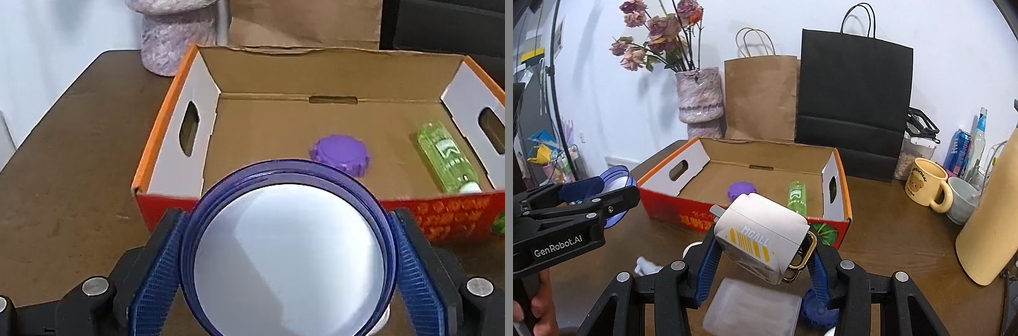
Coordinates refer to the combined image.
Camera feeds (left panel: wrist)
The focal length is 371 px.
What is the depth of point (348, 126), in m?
0.398
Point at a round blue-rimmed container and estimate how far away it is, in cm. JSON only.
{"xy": [287, 261], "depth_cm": 11.3}
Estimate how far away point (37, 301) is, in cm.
20.1
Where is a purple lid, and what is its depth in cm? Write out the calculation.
Pixel: (341, 153)
Endpoints: (316, 141), (370, 164)
Span in pixels = √((370 − 316)² + (164 − 141)²) = 59 px
Physical span ≈ 5.4 cm
Depth = focal length × physical span ÷ span in pixels = 371 × 5.4 ÷ 59 = 34.0 cm
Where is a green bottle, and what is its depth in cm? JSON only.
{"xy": [446, 156], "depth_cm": 31.6}
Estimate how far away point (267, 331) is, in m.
0.102
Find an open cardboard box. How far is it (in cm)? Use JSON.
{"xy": [169, 144], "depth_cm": 27.3}
